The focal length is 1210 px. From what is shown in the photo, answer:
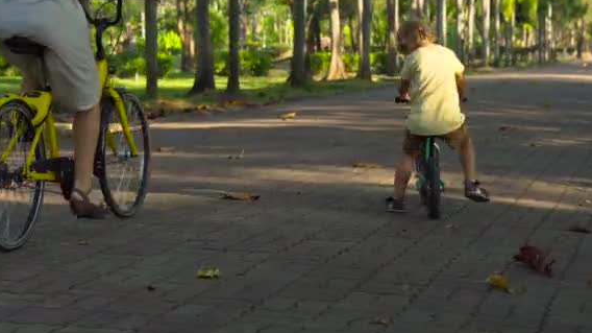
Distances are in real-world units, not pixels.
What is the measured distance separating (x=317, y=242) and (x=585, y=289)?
178 cm

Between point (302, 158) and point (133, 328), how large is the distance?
7.49 m

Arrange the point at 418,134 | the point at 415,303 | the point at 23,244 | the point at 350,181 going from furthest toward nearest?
the point at 350,181 > the point at 418,134 > the point at 23,244 > the point at 415,303

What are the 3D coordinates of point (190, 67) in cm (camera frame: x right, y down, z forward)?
(-507, -475, 5802)

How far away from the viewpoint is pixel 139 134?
7.99 m

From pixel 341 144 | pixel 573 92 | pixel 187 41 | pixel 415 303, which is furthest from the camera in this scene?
pixel 187 41

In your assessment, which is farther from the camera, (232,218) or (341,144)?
(341,144)

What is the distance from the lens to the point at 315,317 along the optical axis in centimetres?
498

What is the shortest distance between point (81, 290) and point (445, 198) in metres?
4.11

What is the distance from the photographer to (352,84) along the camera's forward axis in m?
36.2

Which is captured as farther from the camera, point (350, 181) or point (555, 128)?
point (555, 128)

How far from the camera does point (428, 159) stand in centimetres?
809

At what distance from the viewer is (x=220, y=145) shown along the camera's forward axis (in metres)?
13.8

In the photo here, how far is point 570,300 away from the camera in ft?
17.7

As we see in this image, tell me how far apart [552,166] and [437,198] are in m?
3.80

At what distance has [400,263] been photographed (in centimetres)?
626

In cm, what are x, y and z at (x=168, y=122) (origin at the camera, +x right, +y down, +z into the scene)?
(-194, -67, 1842)

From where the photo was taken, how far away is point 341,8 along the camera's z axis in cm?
6400

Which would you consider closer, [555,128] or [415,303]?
[415,303]

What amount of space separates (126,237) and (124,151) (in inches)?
33.8

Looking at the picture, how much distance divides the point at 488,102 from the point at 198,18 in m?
6.31

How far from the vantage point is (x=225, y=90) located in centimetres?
2575

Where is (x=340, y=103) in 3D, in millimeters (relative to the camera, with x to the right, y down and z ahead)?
(895, -1264, 24454)
